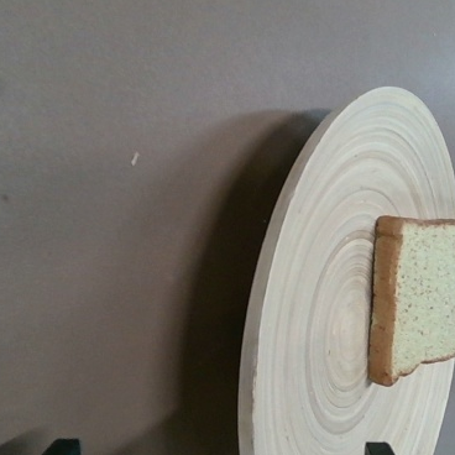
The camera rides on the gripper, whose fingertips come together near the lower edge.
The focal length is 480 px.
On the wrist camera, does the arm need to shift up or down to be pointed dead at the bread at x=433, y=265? Up.
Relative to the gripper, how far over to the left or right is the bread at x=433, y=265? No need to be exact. 14 cm right.
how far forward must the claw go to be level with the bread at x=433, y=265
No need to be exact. 18 cm.
